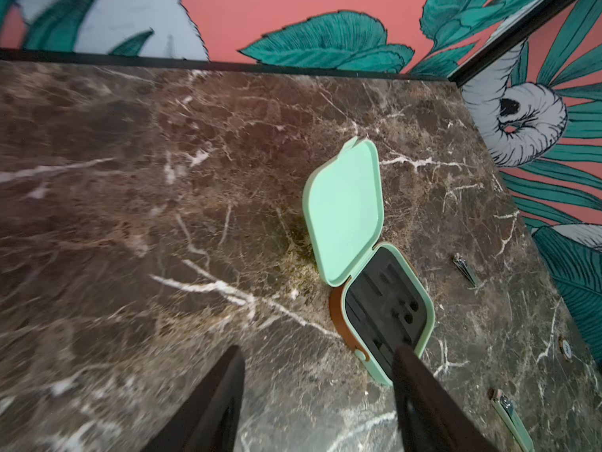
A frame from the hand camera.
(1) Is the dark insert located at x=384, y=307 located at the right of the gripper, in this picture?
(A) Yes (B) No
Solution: A
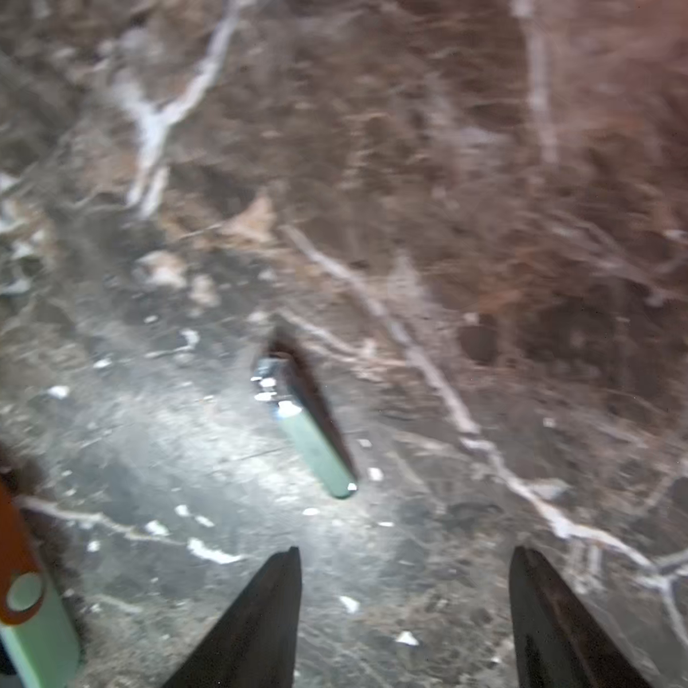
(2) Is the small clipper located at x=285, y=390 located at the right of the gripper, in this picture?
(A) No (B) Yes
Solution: A
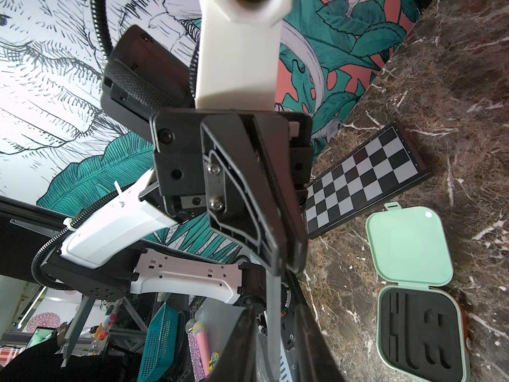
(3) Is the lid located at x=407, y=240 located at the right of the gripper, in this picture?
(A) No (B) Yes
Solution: B
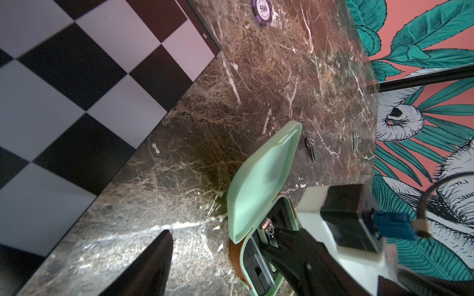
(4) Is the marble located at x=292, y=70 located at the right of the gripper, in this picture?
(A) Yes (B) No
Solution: A
